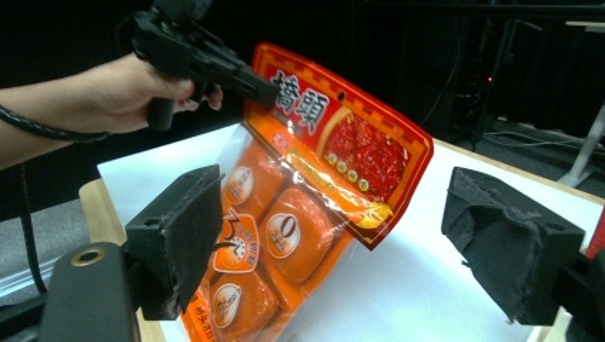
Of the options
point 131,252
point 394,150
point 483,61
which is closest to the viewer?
point 131,252

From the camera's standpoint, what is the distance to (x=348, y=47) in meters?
1.562

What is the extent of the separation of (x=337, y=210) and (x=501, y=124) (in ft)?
7.362

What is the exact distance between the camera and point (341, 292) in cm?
30.5

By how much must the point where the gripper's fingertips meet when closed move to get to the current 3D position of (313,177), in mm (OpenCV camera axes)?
(1, -4, 131)

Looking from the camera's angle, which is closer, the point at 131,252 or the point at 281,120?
the point at 131,252

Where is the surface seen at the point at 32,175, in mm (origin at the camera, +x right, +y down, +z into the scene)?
(-1093, 17, 1248)

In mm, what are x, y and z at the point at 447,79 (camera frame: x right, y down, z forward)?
(707, -449, 1490)

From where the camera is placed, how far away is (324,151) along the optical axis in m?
0.252

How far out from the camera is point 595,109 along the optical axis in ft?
5.596

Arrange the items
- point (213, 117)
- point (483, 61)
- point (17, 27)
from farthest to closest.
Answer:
point (483, 61) > point (213, 117) > point (17, 27)

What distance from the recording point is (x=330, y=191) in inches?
9.18

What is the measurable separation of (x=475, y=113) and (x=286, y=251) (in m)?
1.815

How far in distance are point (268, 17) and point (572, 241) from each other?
1447 mm

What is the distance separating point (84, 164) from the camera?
132.7 cm

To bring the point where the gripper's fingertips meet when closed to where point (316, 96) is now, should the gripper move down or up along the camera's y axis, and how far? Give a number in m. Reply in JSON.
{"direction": "up", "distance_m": 0.071}

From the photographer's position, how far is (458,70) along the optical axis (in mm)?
1493

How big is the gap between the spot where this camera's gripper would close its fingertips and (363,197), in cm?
12.1

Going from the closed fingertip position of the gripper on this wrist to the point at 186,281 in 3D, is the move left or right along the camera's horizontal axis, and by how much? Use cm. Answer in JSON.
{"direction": "left", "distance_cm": 3.7}

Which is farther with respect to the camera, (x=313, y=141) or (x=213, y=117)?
(x=213, y=117)

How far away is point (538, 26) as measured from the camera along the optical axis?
4.598 ft

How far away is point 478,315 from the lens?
277mm

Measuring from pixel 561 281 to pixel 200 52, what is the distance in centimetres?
28.2

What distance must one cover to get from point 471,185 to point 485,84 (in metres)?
1.742

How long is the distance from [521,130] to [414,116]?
0.830m

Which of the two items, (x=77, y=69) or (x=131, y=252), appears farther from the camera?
(x=77, y=69)

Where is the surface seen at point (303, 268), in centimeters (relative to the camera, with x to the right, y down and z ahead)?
(0.2, 6.9, 22.0)
